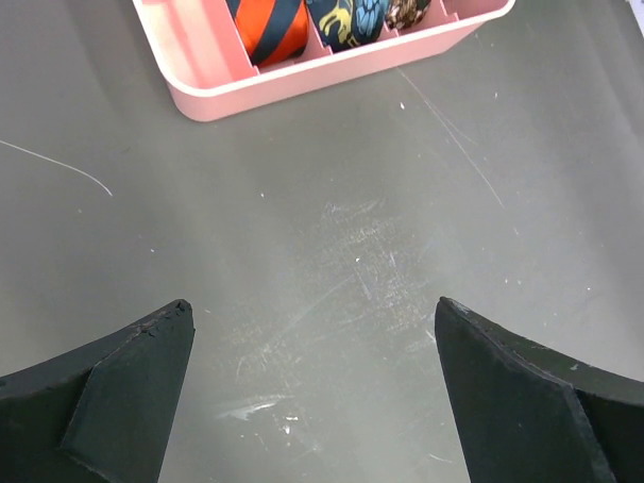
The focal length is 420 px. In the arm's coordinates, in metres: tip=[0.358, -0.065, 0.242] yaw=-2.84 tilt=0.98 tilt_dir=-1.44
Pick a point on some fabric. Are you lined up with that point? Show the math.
Fabric: at (272, 27)
Where the gripper would land if lowered vertically: (252, 300)
Gap right in the picture: about 0.006 m
Gap up in the picture: about 0.207 m
Picture right, in the arm's axes = (cos(yaw), sin(yaw)) = (cos(-2.84), sin(-2.84)) = (-0.955, -0.297)
Picture up, in the arm's axes = (-sin(yaw), cos(yaw)) = (0.297, -0.955)
Move = gap right * picture right + gap up * picture up = 0.006 * (-0.955, -0.297) + 0.207 * (0.297, -0.955) = (0.056, -0.199) m
Target = tip + move = (0.358, -0.065) + (0.056, -0.199) = (0.414, -0.264) m
Distance to move = sqrt(0.056^2 + (-0.199)^2) = 0.207 m
Lined up (within 0.02 m)? 0.207 >= 0.02, so no
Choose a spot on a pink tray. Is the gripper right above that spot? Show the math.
Pink tray: at (210, 75)
Where the gripper would land if lowered vertically: (252, 300)
Gap right in the picture: about -0.039 m
Gap up in the picture: about 0.197 m
Picture right, in the arm's axes = (cos(yaw), sin(yaw)) = (cos(-2.84), sin(-2.84)) = (-0.955, -0.297)
Picture up, in the arm's axes = (-sin(yaw), cos(yaw)) = (0.297, -0.955)
Move = gap right * picture right + gap up * picture up = -0.039 * (-0.955, -0.297) + 0.197 * (0.297, -0.955) = (0.096, -0.177) m
Target = tip + move = (0.358, -0.065) + (0.096, -0.177) = (0.454, -0.242) m
Distance to move = sqrt(0.096^2 + (-0.177)^2) = 0.201 m
Lined up (within 0.02 m)? 0.201 >= 0.02, so no
